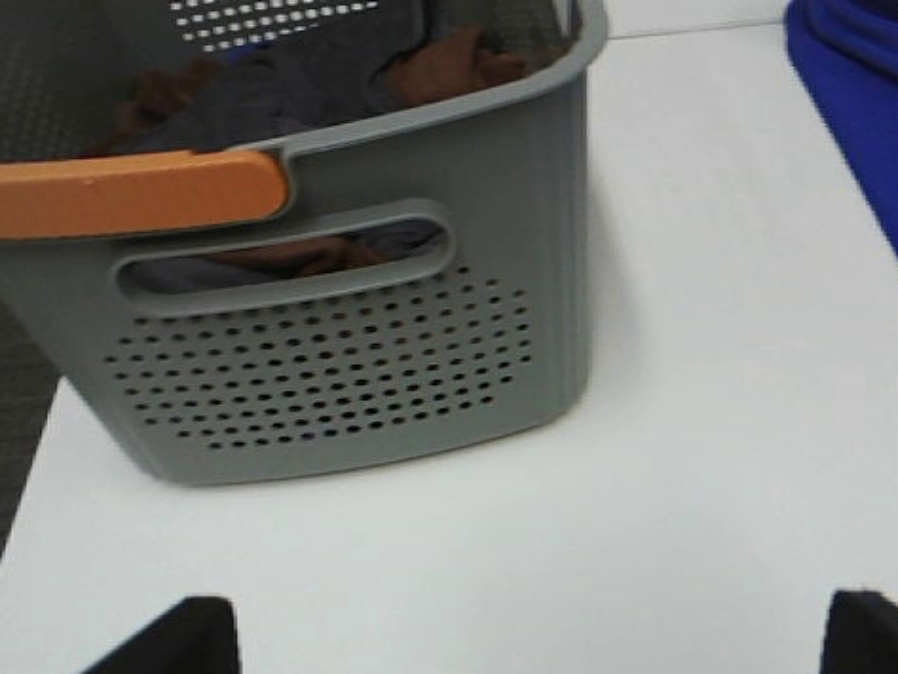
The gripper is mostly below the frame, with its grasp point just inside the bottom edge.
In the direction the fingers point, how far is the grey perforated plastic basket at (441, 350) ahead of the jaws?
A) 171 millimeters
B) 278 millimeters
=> B) 278 millimeters
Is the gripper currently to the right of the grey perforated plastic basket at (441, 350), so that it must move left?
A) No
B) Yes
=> B) Yes
